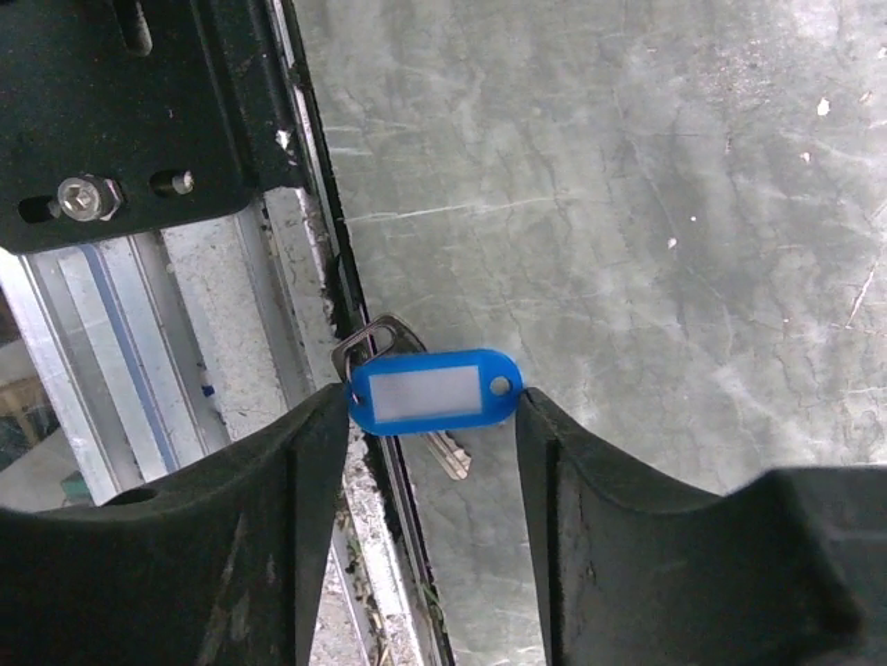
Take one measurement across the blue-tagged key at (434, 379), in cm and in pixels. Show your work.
True size ~ 2.2 cm
Endpoints: (432, 352), (438, 430)
Apparent size = sqrt((438 - 432)**2 + (430 - 352)**2) = 78 px
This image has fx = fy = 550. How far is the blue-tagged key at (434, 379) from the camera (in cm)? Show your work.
Distance = focal length * true size / apparent size = 550 * 2.2 / 78 = 15.5 cm
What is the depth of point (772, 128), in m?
0.128
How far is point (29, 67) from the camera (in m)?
0.123
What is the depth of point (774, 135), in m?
0.129
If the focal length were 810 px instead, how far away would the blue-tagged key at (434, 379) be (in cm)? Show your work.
Distance = focal length * true size / apparent size = 810 * 2.2 / 78 = 22.8 cm
